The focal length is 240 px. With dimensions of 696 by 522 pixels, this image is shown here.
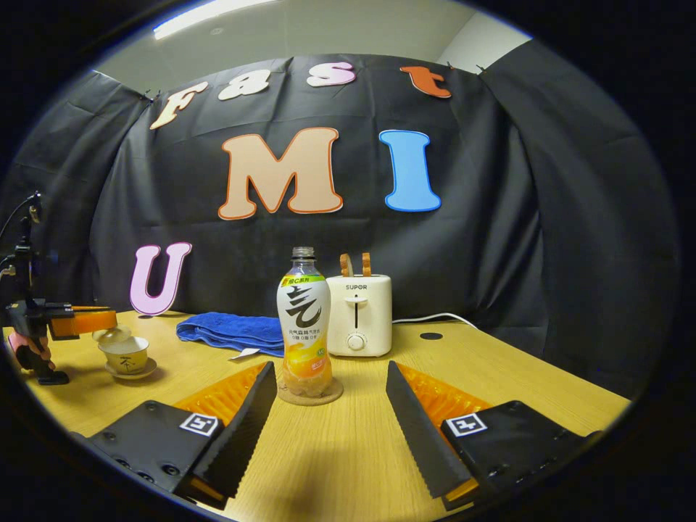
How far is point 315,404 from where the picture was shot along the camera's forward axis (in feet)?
0.768

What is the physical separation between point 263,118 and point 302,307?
3.000 ft

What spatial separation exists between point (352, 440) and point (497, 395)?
7.58 inches

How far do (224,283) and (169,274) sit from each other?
9.49 inches

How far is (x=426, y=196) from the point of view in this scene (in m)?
0.661

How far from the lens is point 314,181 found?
29.24 inches

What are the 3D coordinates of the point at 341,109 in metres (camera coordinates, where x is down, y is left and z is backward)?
(-0.704, 0.019, -0.761)

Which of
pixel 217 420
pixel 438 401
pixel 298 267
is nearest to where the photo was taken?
pixel 217 420

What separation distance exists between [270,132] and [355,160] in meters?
0.369

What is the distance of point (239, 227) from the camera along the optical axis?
28.69 inches

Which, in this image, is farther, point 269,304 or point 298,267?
point 269,304

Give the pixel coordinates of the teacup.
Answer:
(125,356)

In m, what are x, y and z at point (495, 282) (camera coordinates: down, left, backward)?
(0.070, -0.451, -0.605)

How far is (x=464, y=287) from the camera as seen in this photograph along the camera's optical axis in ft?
2.061

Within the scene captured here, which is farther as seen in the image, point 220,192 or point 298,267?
point 220,192

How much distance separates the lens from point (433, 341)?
1.500ft

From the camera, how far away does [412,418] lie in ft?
0.268

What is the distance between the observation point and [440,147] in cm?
68.9
